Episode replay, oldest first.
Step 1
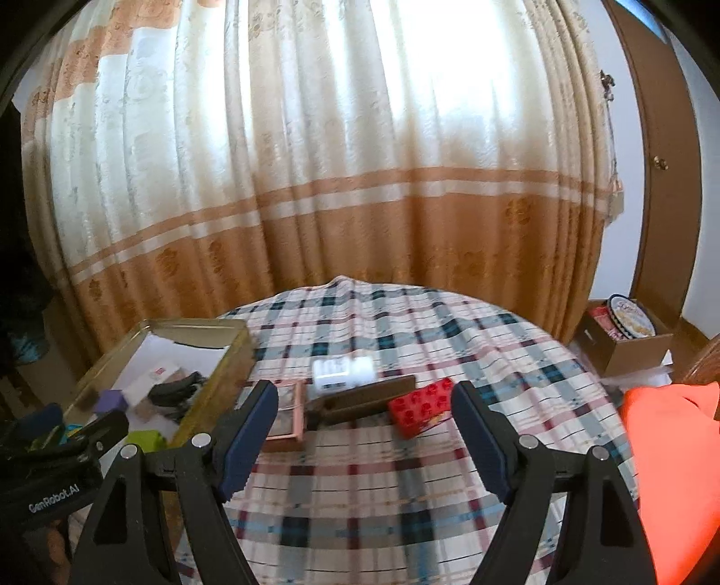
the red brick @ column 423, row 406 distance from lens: 0.21 m
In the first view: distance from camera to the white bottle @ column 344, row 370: 0.24 m
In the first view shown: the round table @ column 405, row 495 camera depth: 0.16 m
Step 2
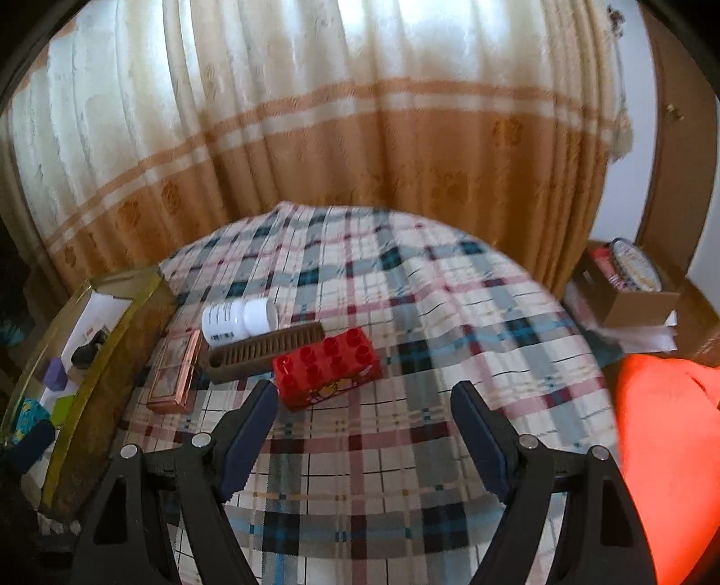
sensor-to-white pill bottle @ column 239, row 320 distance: 0.19 m
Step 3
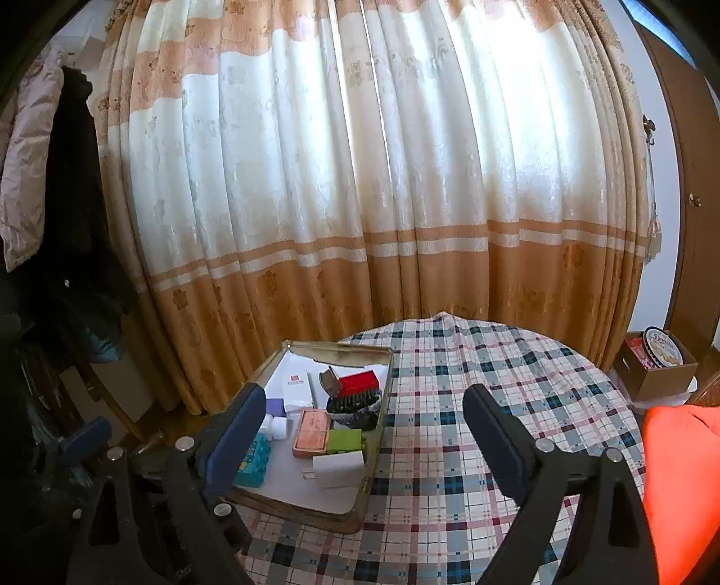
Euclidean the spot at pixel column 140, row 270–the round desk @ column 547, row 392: 1.30 m
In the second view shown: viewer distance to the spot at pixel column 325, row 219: 0.33 m
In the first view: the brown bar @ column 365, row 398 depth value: 0.23 m
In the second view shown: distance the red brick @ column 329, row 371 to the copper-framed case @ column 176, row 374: 0.12 m
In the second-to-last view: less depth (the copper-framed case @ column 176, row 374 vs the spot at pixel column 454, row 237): the copper-framed case @ column 176, row 374
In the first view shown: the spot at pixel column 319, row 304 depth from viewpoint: 0.41 m
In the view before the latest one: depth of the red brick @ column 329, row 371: 0.16 m
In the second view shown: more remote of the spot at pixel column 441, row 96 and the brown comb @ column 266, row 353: the spot at pixel column 441, row 96
